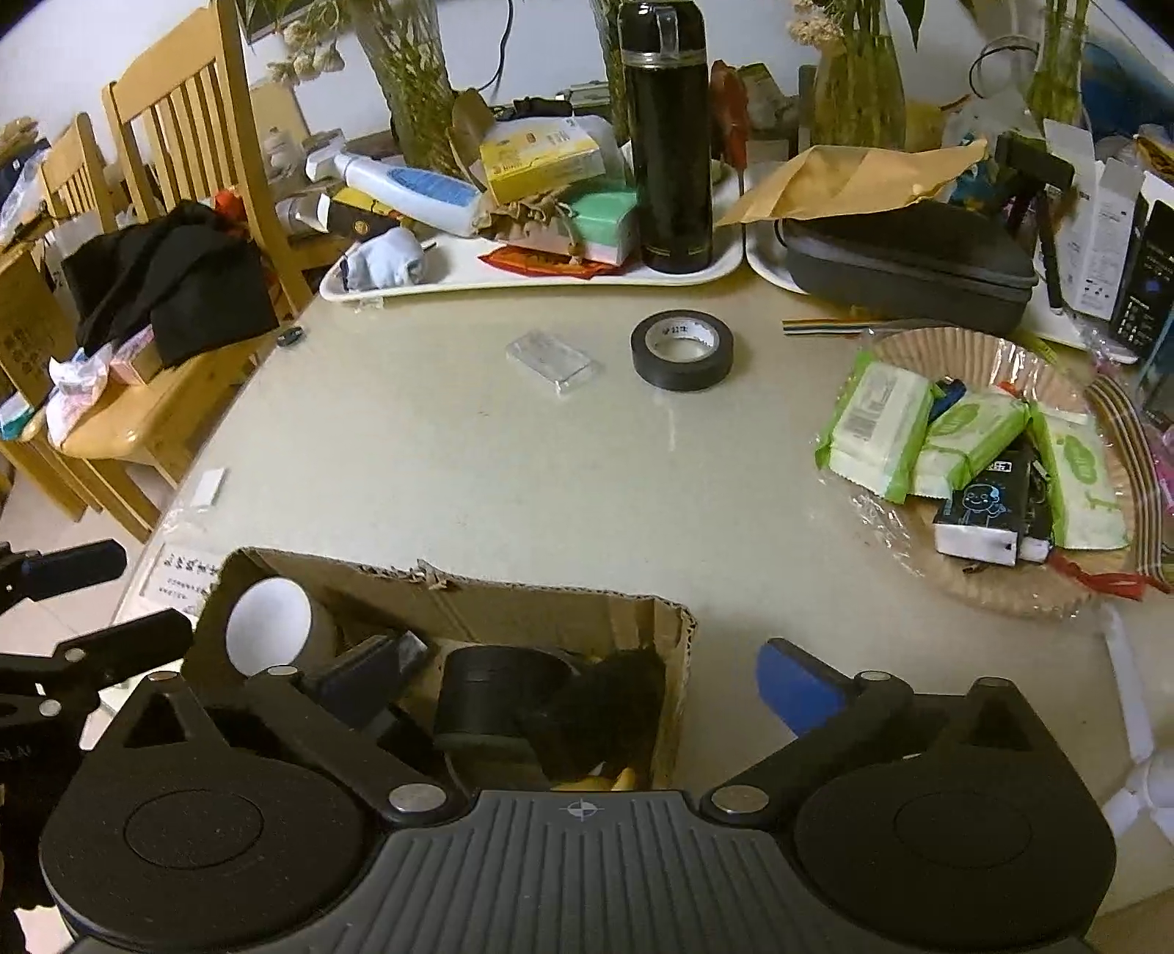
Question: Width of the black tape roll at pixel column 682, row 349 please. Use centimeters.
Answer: 6.9 cm

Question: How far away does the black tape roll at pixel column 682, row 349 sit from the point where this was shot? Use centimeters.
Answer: 38.2 cm

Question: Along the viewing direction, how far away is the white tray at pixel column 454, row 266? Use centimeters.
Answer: 49.5 cm

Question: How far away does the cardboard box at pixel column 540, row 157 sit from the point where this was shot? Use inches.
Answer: 15.6 in

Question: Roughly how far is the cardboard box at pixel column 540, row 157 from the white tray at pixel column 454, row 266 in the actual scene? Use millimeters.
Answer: 146 mm

